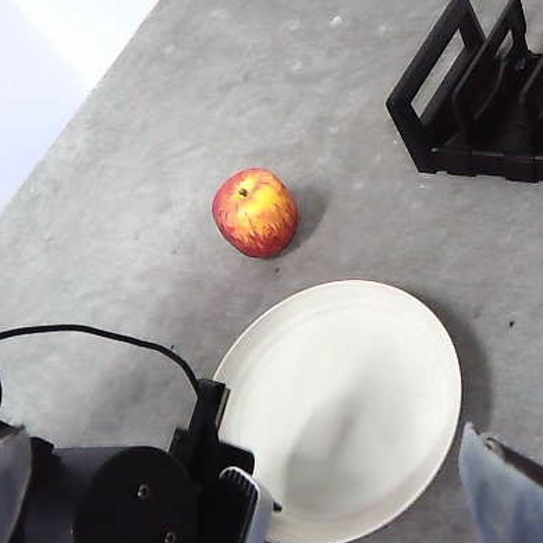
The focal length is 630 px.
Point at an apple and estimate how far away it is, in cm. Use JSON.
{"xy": [254, 208], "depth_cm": 52.8}
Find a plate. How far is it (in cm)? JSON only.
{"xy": [340, 378], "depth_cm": 46.6}
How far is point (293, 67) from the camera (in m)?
0.708
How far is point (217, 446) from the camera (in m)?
0.292
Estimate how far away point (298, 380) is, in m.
0.486
